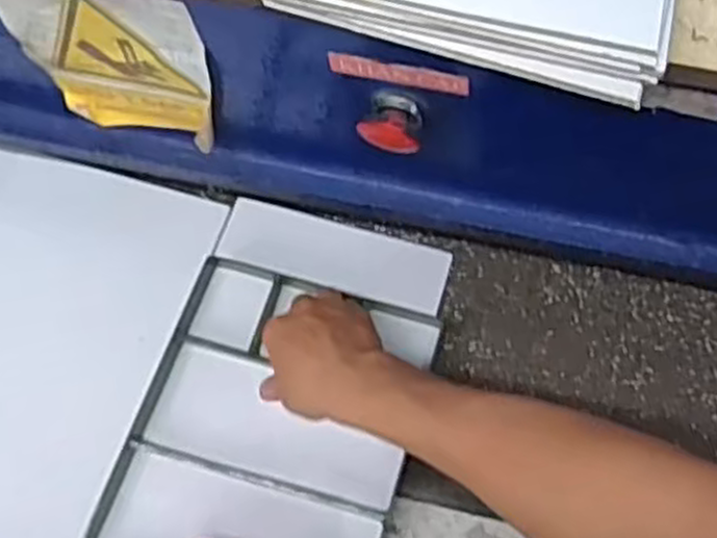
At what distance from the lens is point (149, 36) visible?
0.482 metres

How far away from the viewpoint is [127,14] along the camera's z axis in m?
0.459

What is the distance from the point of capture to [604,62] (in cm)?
36.7

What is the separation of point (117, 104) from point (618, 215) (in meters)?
0.362

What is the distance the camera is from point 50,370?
0.808m

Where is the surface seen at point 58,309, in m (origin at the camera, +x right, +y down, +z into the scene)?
(-0.269, 0.030, 0.805)

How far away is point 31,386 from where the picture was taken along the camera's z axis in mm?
807

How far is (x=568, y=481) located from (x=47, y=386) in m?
0.566

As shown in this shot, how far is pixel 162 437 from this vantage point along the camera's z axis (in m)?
0.661

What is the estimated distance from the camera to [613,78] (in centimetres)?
36.9

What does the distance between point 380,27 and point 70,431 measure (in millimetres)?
560

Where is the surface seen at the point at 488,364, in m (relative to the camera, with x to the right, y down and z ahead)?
(0.111, 0.076, 0.674)

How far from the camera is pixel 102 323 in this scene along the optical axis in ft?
2.687

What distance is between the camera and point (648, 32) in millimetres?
360

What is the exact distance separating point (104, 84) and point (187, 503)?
0.312 meters

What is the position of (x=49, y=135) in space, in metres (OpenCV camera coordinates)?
(-0.227, -0.104, 0.636)
